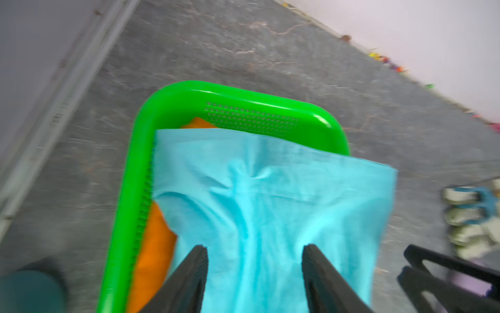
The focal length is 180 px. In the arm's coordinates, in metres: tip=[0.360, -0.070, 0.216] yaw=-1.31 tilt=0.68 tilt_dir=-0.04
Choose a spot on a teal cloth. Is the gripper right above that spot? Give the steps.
Teal cloth: at (252, 196)
Where the gripper would land: (231, 221)
Gap right in the picture ~ 0.024 m
Gap up in the picture ~ 0.025 m
Picture right, in the arm's axes = (cos(yaw), sin(yaw)) = (cos(-1.31), sin(-1.31)) = (0.258, -0.966)
Picture up, in the arm's axes = (-sin(yaw), cos(yaw)) = (0.966, 0.258)
Move = gap right * picture right + gap up * picture up = 0.024 * (0.258, -0.966) + 0.025 * (0.966, 0.258) = (0.030, -0.017) m
Target = tip + move = (0.360, -0.070) + (0.030, -0.017) = (0.390, -0.087) m
Length of the move = sqrt(0.030**2 + (-0.017)**2) = 0.034 m
Lined up (within 0.02 m)? 0.034 >= 0.02, so no
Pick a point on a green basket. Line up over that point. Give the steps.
Green basket: at (237, 109)
Where the gripper would land: (231, 221)
Gap right in the picture ~ 0.009 m
Gap up in the picture ~ 0.128 m
Picture right, in the arm's axes = (cos(yaw), sin(yaw)) = (cos(-1.31), sin(-1.31)) = (0.258, -0.966)
Picture up, in the arm's axes = (-sin(yaw), cos(yaw)) = (0.966, 0.258)
Move = gap right * picture right + gap up * picture up = 0.009 * (0.258, -0.966) + 0.128 * (0.966, 0.258) = (0.126, 0.024) m
Target = tip + move = (0.360, -0.070) + (0.126, 0.024) = (0.486, -0.046) m
Length of the move = sqrt(0.126**2 + 0.024**2) = 0.128 m
Lined up to begin with (within 0.02 m)? 0.128 >= 0.02, so no
